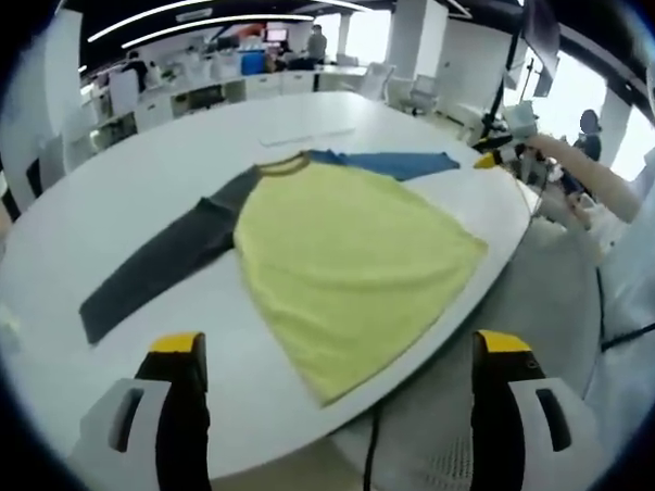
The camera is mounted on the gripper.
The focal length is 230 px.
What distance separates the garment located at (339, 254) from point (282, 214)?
5 inches
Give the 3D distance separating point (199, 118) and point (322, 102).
22 inches
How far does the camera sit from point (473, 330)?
10 inches
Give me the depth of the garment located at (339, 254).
13 inches
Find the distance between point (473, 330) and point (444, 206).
11 inches
